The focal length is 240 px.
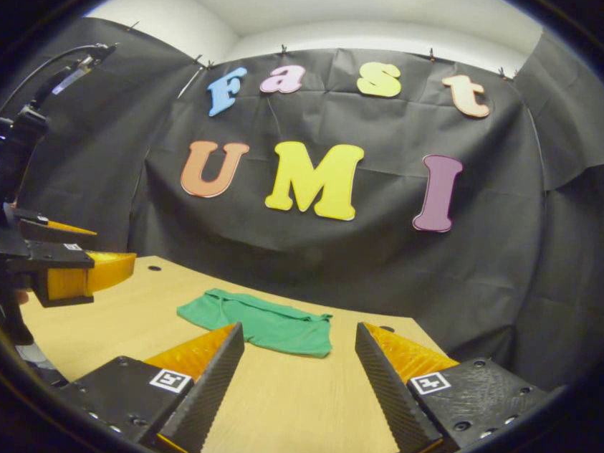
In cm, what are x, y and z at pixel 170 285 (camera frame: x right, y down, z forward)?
(-44.1, 22.5, 65.7)

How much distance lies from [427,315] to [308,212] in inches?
24.78

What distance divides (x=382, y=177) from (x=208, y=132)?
860mm

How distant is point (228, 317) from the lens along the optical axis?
529 mm

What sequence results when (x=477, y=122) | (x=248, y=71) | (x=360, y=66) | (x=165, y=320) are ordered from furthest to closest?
(x=248, y=71), (x=360, y=66), (x=477, y=122), (x=165, y=320)

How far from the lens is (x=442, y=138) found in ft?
2.27

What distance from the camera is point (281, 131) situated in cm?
90.3

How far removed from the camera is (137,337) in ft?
1.07

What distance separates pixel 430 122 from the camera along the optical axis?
714 millimetres

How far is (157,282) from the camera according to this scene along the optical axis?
64.1 cm

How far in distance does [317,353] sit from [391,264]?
1.491ft

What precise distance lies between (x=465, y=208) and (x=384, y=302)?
483mm

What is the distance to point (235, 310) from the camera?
0.58 meters

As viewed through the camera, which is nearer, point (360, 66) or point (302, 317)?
point (302, 317)

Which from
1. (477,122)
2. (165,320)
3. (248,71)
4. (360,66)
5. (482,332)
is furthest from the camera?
(248,71)

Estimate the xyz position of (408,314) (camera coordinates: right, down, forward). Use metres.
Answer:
(0.393, 0.370, 0.728)

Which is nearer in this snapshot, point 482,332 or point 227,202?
point 482,332

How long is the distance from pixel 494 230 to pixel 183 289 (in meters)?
1.11

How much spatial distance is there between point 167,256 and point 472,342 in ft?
4.47

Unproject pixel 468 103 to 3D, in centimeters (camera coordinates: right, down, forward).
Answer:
(71.7, -60.0, 64.3)

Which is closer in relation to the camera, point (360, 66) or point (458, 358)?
point (458, 358)

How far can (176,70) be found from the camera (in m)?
0.96

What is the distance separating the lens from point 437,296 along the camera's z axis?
26.94 inches
